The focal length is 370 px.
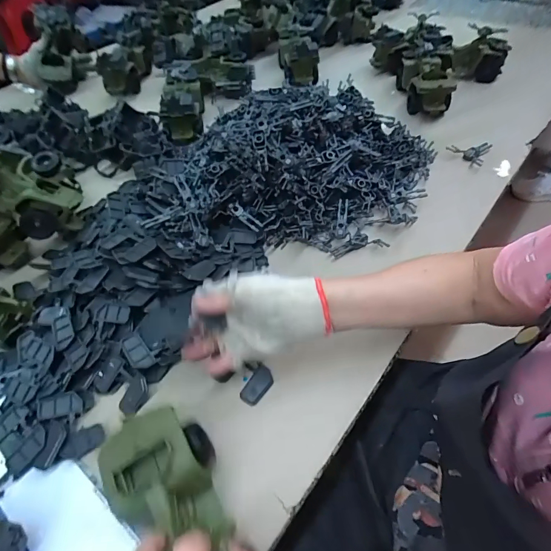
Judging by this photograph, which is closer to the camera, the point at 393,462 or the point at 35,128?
the point at 393,462

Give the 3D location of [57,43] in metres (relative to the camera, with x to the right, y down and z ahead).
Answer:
(-0.513, -0.546, 0.866)

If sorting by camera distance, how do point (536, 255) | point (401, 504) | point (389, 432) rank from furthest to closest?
point (389, 432), point (401, 504), point (536, 255)

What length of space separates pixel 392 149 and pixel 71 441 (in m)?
0.616

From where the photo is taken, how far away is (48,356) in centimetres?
41.5

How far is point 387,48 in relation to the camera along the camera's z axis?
847 mm

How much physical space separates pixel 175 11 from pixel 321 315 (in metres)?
1.047

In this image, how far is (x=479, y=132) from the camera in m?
0.710

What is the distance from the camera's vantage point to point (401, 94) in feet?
2.670

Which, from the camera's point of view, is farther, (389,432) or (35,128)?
(35,128)

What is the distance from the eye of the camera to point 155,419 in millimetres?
329

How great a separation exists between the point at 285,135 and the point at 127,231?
274 millimetres

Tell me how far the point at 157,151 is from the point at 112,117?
0.360ft

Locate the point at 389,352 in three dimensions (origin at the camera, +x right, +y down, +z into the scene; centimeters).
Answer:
(13.9, 9.4, 45.0)

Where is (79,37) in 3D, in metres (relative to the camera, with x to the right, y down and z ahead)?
(-1.129, -1.366, 2.117)

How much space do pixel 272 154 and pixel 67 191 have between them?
32.0 cm

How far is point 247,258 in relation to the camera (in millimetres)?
515

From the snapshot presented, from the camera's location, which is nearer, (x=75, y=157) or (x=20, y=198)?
(x=20, y=198)

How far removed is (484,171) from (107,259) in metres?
0.619

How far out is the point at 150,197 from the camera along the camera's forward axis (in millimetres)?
514

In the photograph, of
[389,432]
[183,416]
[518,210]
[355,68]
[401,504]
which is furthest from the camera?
[518,210]

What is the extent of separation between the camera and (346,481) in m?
0.445

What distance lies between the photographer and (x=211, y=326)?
0.382m
